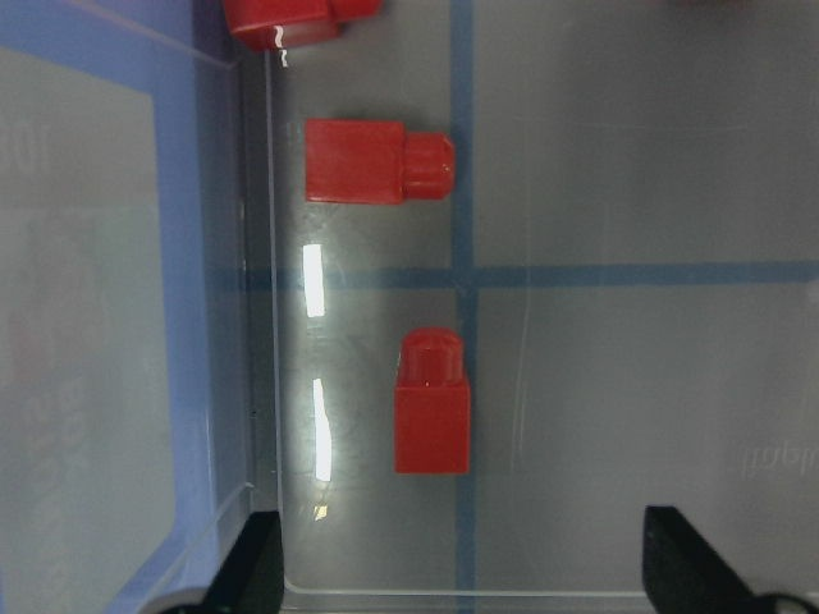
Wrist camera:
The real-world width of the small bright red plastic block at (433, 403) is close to 3 centimeters.
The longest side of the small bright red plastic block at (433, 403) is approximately 6 centimeters.
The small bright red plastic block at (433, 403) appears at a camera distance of 24 centimeters.
